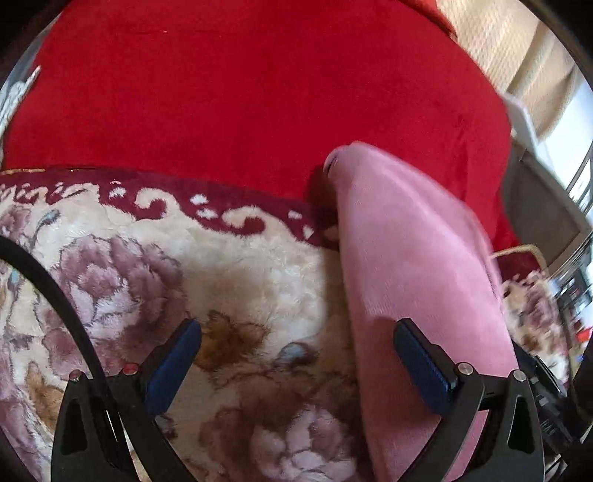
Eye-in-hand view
Say the depth of the point at 363,416. A rough figure will do. Write numbers in words.
Twelve centimetres.

Check whether the distance from the camera to the point at 132,323 is below 9.4 centimetres.
No.

So how far away from us is the point at 180,78 in this picture? A rough figure will do. Write numbers in words.
Twenty-two centimetres.

Check: the point at 195,128 nearer than 20 centimetres to camera?
No.

farther from camera: the point at 332,172 than the point at 253,268?
Yes.

distance camera the point at 358,242
A rough figure will do. Write numbers in words.
Seventeen centimetres.

